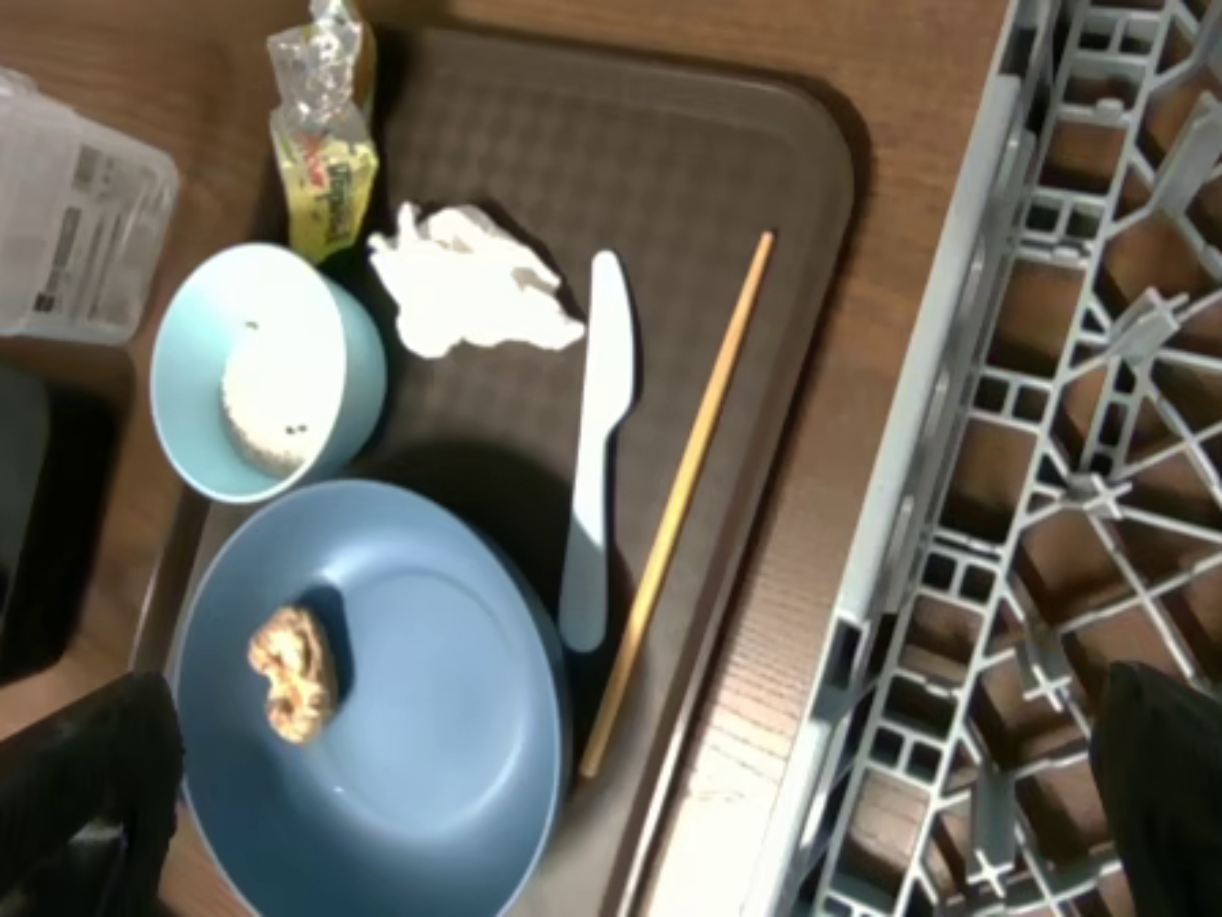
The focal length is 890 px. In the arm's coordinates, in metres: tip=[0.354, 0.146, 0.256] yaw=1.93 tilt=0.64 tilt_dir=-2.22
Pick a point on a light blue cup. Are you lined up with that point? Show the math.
Light blue cup: at (255, 285)
Where the gripper would land if lowered vertically: (866, 604)
Gap right in the picture ≈ -0.296 m
Gap up in the picture ≈ 0.133 m
Picture right, in the arm's axes = (cos(yaw), sin(yaw)) = (cos(1.93), sin(1.93)) = (-0.352, 0.936)
Picture up, in the arm's axes = (-sin(yaw), cos(yaw)) = (-0.936, -0.352)
Move = gap right × picture right + gap up × picture up = -0.296 × (-0.352, 0.936) + 0.133 × (-0.936, -0.352) = (-0.020, -0.324) m
Target = tip + move = (0.354, 0.146) + (-0.020, -0.324) = (0.334, -0.178) m
Distance to move = √((-0.020)² + (-0.324)²) = 0.325 m
Lined up (within 0.02 m)? 0.325 ≥ 0.02, so no
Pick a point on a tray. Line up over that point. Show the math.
Tray: at (647, 156)
Where the gripper would land if lowered vertically: (866, 604)
Gap right in the picture ≈ -0.103 m
Gap up in the picture ≈ 0.180 m
Picture right, in the arm's axes = (cos(yaw), sin(yaw)) = (cos(1.93), sin(1.93)) = (-0.352, 0.936)
Picture up, in the arm's axes = (-sin(yaw), cos(yaw)) = (-0.936, -0.352)
Move = gap right × picture right + gap up × picture up = -0.103 × (-0.352, 0.936) + 0.180 × (-0.936, -0.352) = (-0.132, -0.160) m
Target = tip + move = (0.354, 0.146) + (-0.132, -0.160) = (0.222, -0.014) m
Distance to move = √((-0.132)² + (-0.160)²) = 0.207 m
Already lined up (within 0.02 m)? 0.207 ≥ 0.02, so no
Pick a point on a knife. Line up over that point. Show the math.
Knife: at (606, 402)
Where the gripper would land if lowered vertically: (866, 604)
Gap right in the picture ≈ -0.120 m
Gap up in the picture ≈ 0.072 m
Picture right, in the arm's axes = (cos(yaw), sin(yaw)) = (cos(1.93), sin(1.93)) = (-0.352, 0.936)
Picture up, in the arm's axes = (-sin(yaw), cos(yaw)) = (-0.936, -0.352)
Move = gap right × picture right + gap up × picture up = -0.120 × (-0.352, 0.936) + 0.072 × (-0.936, -0.352) = (-0.025, -0.138) m
Target = tip + move = (0.354, 0.146) + (-0.025, -0.138) = (0.329, 0.008) m
Distance to move = √((-0.025)² + (-0.138)²) = 0.140 m
Already lined up (within 0.02 m)? 0.140 ≥ 0.02, so no
